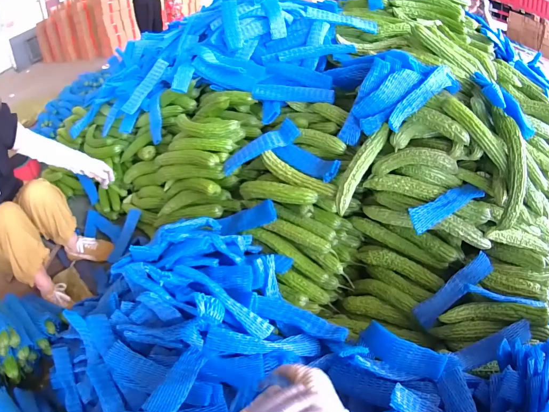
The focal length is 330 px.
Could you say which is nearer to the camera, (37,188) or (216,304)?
(216,304)

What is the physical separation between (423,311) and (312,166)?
0.458 meters

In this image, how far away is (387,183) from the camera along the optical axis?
30.43 inches

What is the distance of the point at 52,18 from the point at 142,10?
2763 mm

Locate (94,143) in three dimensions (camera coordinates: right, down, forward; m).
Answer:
(-0.776, -0.287, 1.249)

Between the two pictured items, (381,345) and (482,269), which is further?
(482,269)

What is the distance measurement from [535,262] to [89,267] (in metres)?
1.401

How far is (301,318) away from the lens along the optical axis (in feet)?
2.207

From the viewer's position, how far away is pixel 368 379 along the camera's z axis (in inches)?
21.50

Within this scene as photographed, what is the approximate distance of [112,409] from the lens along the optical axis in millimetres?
517

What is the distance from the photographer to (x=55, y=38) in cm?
405.3

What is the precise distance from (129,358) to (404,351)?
0.554m

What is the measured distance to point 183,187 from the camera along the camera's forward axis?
1.017 meters

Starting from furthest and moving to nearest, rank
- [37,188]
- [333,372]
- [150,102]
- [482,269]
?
[150,102], [37,188], [482,269], [333,372]

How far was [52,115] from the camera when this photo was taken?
1.911 m

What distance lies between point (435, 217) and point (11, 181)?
1256mm

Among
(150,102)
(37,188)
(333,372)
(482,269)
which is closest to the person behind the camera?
(333,372)

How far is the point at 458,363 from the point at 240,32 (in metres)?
1.113

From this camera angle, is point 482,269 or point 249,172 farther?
point 249,172

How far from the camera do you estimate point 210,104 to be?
93.6 centimetres

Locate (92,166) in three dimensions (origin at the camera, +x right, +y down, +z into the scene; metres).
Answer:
(-0.628, -0.150, 1.009)

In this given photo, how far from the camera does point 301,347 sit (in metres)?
0.615

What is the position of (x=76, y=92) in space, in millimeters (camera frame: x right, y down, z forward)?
(-1530, -924, 2117)
